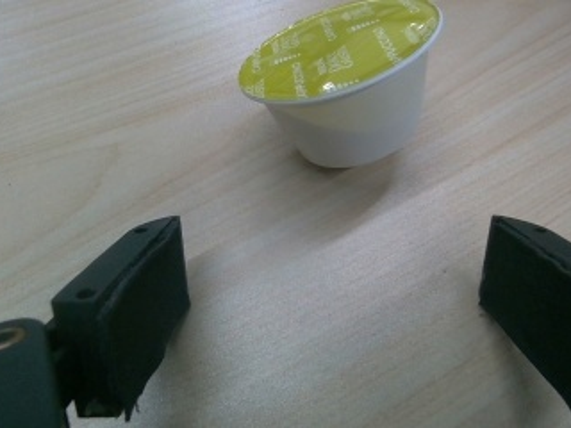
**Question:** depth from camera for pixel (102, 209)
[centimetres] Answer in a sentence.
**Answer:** The distance between the lens and pixel (102, 209) is 12.3 centimetres.

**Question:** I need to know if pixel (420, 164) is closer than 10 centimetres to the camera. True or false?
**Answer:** false

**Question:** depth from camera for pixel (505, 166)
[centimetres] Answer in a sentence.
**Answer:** Looking through the camera, pixel (505, 166) is about 12.7 centimetres away.

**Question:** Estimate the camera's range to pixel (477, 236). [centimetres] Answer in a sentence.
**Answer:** Seen from the camera, pixel (477, 236) lies at a depth of 11.5 centimetres.

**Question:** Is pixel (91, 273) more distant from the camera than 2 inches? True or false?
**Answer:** true

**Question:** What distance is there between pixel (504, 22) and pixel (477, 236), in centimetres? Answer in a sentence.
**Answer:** The direct distance between pixel (504, 22) and pixel (477, 236) works out to 10.7 centimetres.

